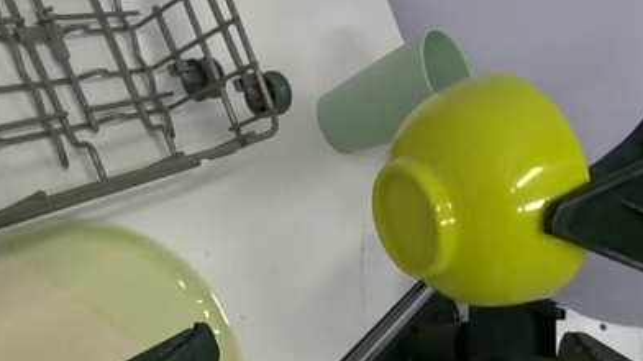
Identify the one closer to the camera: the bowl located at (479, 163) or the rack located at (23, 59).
The bowl.
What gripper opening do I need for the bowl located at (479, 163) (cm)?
8.4 centimetres.
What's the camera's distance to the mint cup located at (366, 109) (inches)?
22.2 inches.
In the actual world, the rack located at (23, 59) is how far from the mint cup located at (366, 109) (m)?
0.268 metres.
